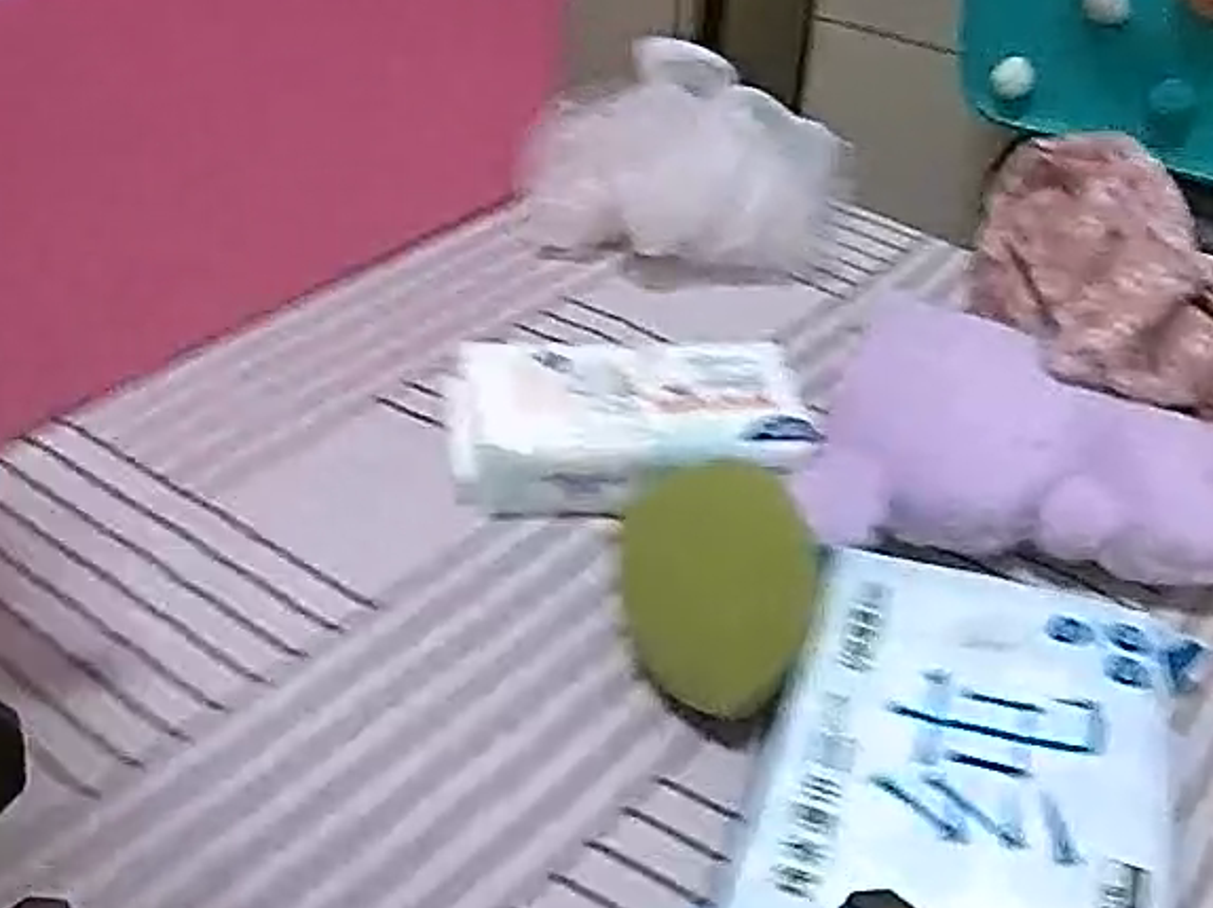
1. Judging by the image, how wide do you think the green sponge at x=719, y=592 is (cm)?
Approx. 3.7 centimeters.
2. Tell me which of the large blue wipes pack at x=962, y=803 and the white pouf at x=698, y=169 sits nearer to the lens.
The large blue wipes pack.
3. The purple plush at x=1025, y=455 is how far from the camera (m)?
Approx. 0.316 meters.
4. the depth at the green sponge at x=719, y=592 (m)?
Approx. 0.281 meters.
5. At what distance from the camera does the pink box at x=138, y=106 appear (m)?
Approx. 0.341 meters.
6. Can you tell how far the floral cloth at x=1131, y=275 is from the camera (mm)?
Approx. 319 millimeters.
